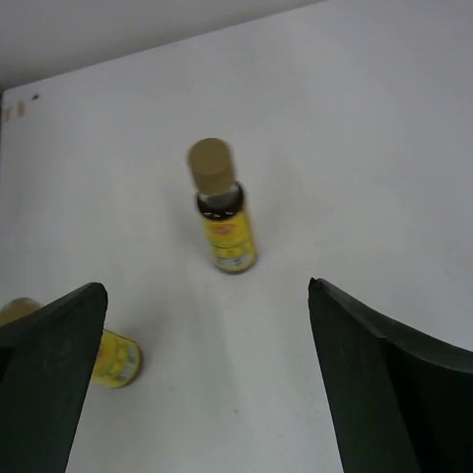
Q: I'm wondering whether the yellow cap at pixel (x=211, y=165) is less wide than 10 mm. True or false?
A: false
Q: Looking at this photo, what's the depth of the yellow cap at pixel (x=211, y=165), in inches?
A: 9.1 in.
